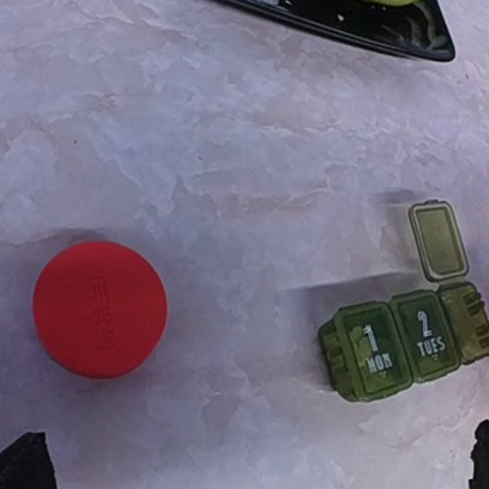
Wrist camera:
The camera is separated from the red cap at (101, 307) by 17.5 cm.
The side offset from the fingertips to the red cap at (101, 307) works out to 5.8 cm left.
